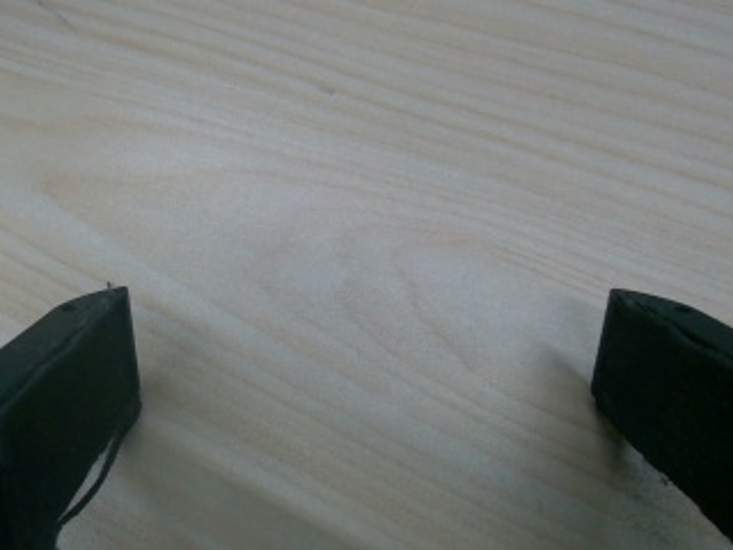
**Distance of the spot at pixel column 413, row 338 from the lens?**
107 millimetres

**Depth to the spot at pixel column 134, row 63, please.**
138 millimetres

**I need to know: is the spot at pixel column 727, row 459 over 28 millimetres from the camera? Return a boolean.**
true

